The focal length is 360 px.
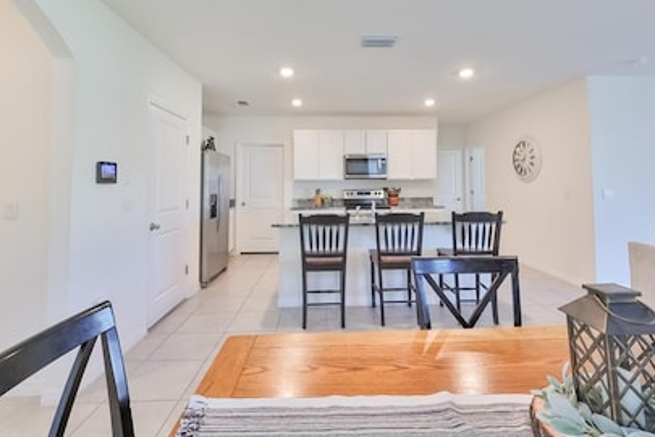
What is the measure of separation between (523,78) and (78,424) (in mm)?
4910

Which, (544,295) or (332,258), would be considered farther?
(544,295)

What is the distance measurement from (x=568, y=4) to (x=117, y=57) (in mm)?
3236

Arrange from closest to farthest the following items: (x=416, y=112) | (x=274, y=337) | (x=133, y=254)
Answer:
(x=274, y=337) < (x=133, y=254) < (x=416, y=112)

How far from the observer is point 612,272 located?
416 centimetres

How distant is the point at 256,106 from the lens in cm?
544

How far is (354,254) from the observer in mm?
3836

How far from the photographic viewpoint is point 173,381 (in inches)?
97.1

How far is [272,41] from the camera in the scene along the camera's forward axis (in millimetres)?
2943

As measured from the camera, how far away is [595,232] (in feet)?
13.5

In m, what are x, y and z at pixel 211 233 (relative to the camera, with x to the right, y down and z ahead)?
(-1.43, 0.14, 4.59)

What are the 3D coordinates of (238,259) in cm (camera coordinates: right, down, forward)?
(-142, 60, 606)

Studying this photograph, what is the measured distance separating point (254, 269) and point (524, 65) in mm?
4252

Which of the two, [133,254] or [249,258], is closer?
[133,254]

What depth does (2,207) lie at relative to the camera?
2.28 m

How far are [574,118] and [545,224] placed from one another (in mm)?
1467

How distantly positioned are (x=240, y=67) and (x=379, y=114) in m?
2.98

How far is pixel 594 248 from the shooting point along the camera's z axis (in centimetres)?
414

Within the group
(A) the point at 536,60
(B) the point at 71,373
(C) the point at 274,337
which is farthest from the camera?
(A) the point at 536,60

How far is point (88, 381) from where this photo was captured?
97.6 inches

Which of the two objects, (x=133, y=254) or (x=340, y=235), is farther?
(x=340, y=235)

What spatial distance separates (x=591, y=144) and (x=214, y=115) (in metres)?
5.49

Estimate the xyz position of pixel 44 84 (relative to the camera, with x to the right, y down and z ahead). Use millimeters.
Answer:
(-1766, -851, 2209)
